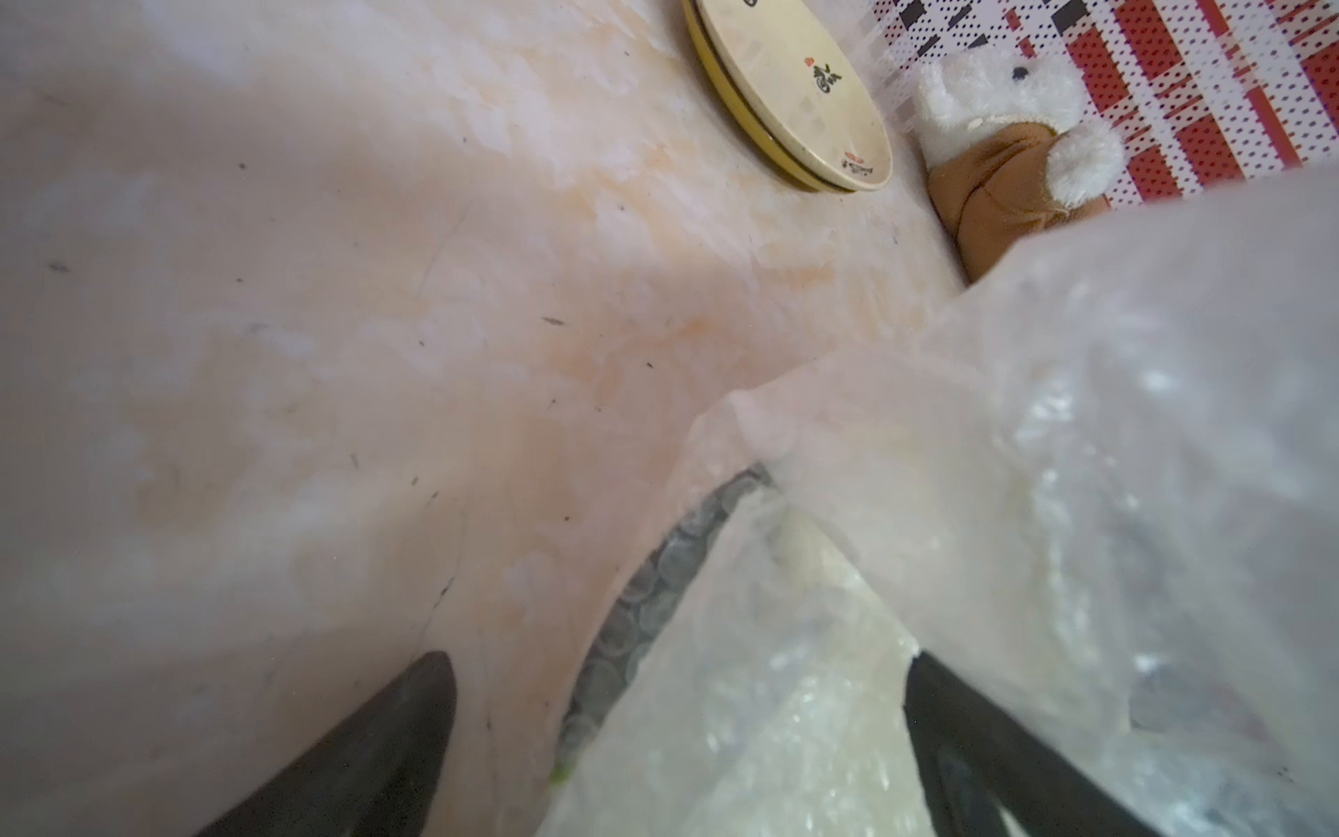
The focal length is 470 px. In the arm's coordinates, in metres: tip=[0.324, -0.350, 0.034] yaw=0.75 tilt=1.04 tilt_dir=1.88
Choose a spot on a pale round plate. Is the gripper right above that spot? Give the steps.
Pale round plate: at (774, 44)
Going straight down, the gripper lands at: (616, 673)
Error right in the picture ~ 0.073 m
Error up in the picture ~ 0.283 m
Picture right, in the arm's axes = (cos(yaw), sin(yaw)) = (cos(0.75), sin(0.75)) = (0.732, 0.682)
Picture up, in the arm's axes = (-sin(yaw), cos(yaw)) = (-0.682, 0.732)
Move = error right * picture right + error up * picture up = 0.073 * (0.732, 0.682) + 0.283 * (-0.682, 0.732) = (-0.140, 0.257) m
New position = tip + move = (0.324, -0.350) + (-0.140, 0.257) = (0.184, -0.093) m
Length of the move = sqrt((-0.140)**2 + 0.257**2) = 0.293 m
Lined up (within 0.02 m)? 0.293 >= 0.02, so no
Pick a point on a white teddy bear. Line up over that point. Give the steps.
White teddy bear: at (1025, 167)
Going straight down, the gripper lands at: (616, 673)
Error right in the picture ~ 0.282 m
Error up in the picture ~ 0.294 m
Picture right, in the arm's axes = (cos(yaw), sin(yaw)) = (cos(0.75), sin(0.75)) = (0.732, 0.682)
Picture up, in the arm's axes = (-sin(yaw), cos(yaw)) = (-0.682, 0.732)
Move = error right * picture right + error up * picture up = 0.282 * (0.732, 0.682) + 0.294 * (-0.682, 0.732) = (0.006, 0.408) m
New position = tip + move = (0.324, -0.350) + (0.006, 0.408) = (0.330, 0.058) m
Length of the move = sqrt(0.006**2 + 0.408**2) = 0.408 m
Lined up to begin with (within 0.02 m)? 0.408 >= 0.02, so no
